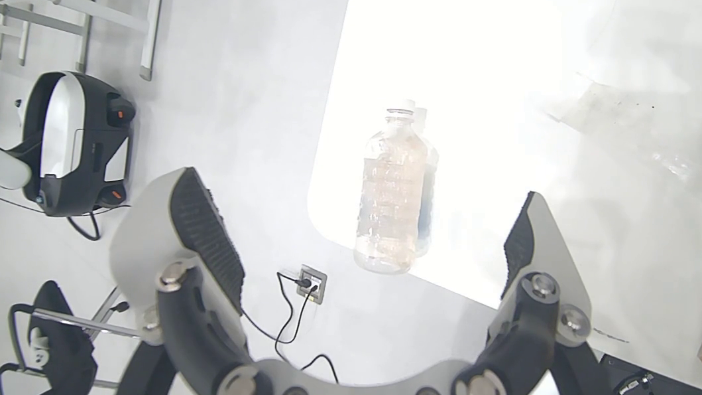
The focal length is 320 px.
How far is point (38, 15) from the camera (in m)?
1.582
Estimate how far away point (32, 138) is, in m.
1.404
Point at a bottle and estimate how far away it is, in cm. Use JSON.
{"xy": [395, 153], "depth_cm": 35.3}
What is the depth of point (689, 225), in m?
0.257
